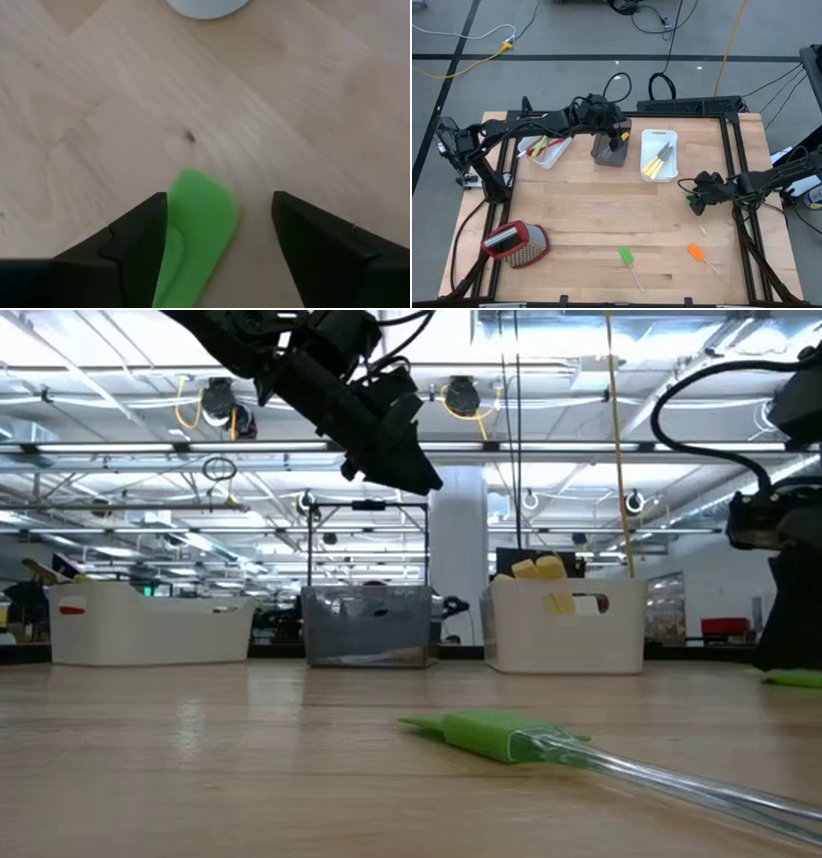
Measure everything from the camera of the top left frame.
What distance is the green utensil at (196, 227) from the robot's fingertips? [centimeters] about 1.4 centimeters
